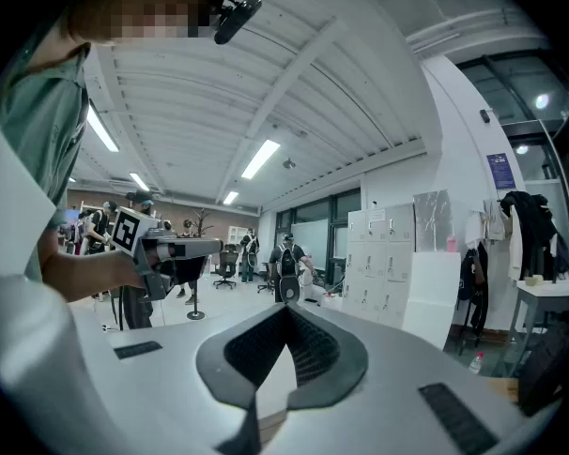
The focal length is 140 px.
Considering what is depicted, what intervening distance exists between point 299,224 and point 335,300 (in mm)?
2604

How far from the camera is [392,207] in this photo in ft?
4.843

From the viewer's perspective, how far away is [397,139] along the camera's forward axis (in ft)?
5.165

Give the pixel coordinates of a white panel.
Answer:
(435, 296)

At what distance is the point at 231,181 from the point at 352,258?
341.9 cm

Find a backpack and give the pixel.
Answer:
(289,268)

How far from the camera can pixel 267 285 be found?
374.3cm

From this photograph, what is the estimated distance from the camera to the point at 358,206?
276.9cm

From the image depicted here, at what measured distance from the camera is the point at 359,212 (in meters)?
1.874

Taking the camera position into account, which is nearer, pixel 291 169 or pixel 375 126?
pixel 375 126

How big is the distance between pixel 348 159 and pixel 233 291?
12.734 ft

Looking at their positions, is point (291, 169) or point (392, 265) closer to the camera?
point (392, 265)

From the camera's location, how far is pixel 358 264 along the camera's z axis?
176.2 centimetres

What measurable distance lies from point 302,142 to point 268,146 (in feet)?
2.255

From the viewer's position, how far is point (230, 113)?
1555 millimetres

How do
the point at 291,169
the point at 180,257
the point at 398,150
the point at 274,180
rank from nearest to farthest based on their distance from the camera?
the point at 180,257, the point at 398,150, the point at 291,169, the point at 274,180

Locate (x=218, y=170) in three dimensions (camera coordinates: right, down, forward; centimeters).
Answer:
(-153.8, -133.9, 303.6)

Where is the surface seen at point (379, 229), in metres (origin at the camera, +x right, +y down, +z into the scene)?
(1.192, 0.016, 1.580)

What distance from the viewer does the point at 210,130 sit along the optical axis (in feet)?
6.039
